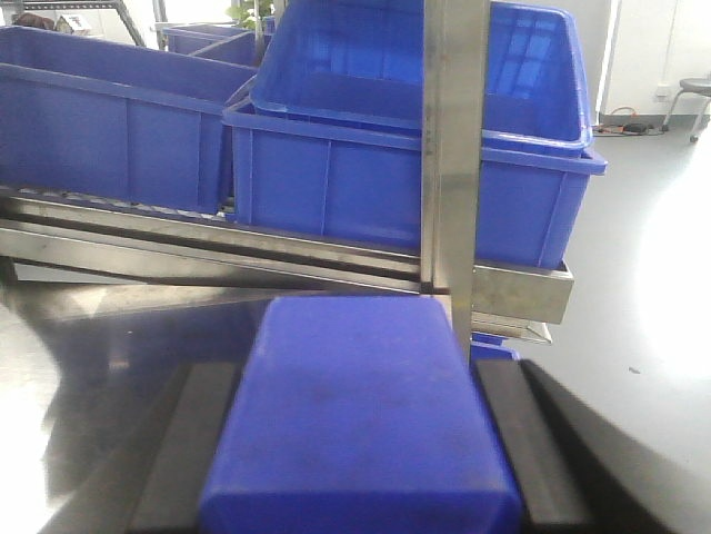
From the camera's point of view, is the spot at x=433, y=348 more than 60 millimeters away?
Yes.
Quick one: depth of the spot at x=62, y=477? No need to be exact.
About 406 millimeters from the camera.
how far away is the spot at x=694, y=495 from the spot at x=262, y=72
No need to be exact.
I get 693 millimeters.
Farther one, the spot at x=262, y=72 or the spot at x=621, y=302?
The farther one is the spot at x=621, y=302.
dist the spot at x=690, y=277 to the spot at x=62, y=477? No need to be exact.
The distance is about 2281 millimeters.
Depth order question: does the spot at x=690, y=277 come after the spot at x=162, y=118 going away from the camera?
Yes.
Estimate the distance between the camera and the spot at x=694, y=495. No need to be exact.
68 millimeters or so.
